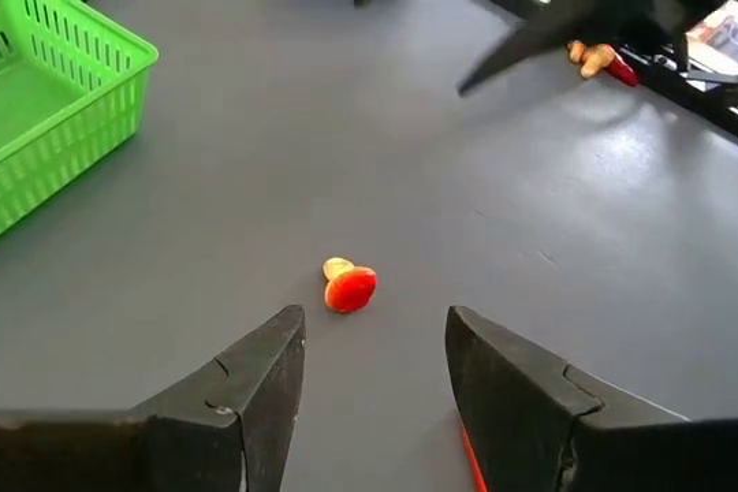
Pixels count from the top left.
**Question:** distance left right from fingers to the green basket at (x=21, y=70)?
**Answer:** left by 20.4 cm

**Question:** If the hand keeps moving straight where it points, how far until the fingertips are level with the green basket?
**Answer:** 19.2 cm

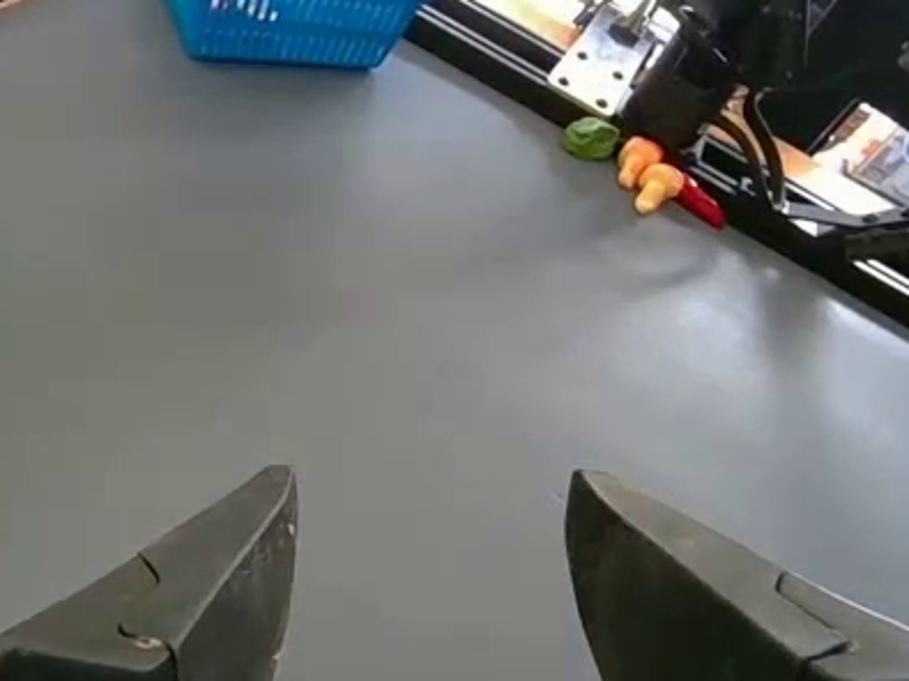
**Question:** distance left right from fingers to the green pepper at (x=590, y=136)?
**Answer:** right by 14.5 cm

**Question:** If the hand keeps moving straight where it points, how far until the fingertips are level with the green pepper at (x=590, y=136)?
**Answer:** 41.4 cm

